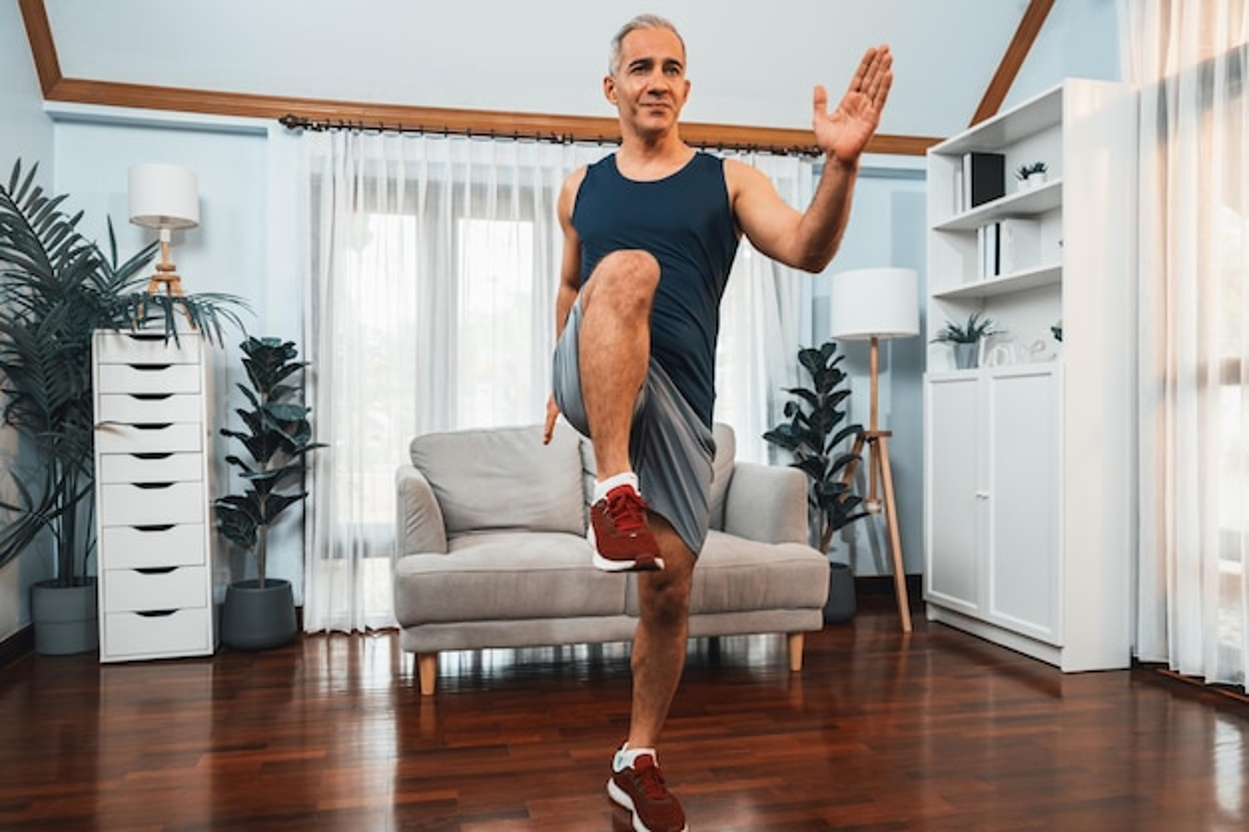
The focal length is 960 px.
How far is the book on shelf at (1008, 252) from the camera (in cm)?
410.9
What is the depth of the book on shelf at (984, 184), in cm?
419.5
